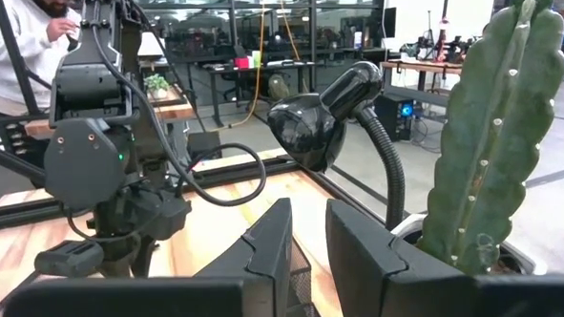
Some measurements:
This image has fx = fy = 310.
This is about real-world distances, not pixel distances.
* **spatial distance the spot at pixel 156,262 to the spot at pixel 48,93:** 1504 millimeters
* **spatial distance the spot at pixel 415,179 to the spot at pixel 300,285:** 2532 millimeters
* **spatial distance the spot at pixel 335,305 to the spot at pixel 459,222:** 223 millimeters
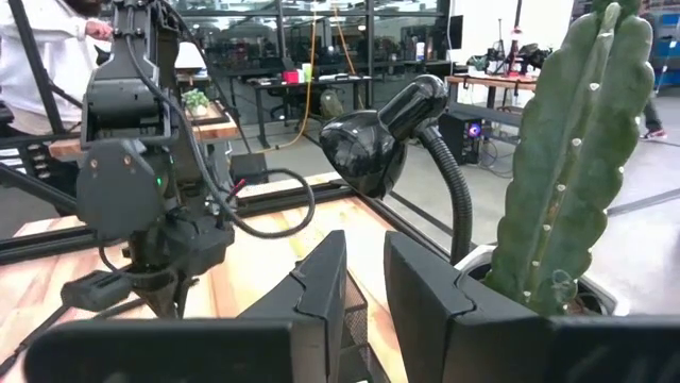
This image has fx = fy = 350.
* **spatial distance the spot at pixel 63,112 to the spot at pixel 466,153:** 3115 millimeters
* **spatial distance the spot at pixel 529,81 to the spot at pixel 56,89:** 3166 millimeters
* **spatial distance the spot at pixel 138,170 to the spot at pixel 655,182:** 3967 millimeters
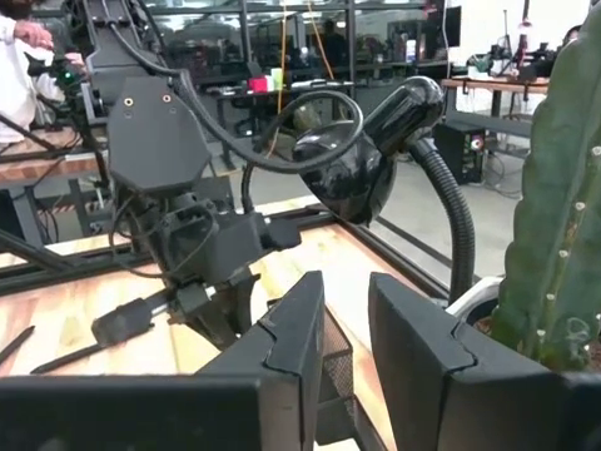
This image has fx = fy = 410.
* **spatial distance the spot at pixel 79,143 to the spot at pixel 385,18:** 3594 millimeters
* **spatial distance the spot at pixel 301,333 to the spot at pixel 486,107:** 3980 millimeters
* **spatial distance the spot at pixel 510,97 to the spot at pixel 488,115:** 255 millimeters
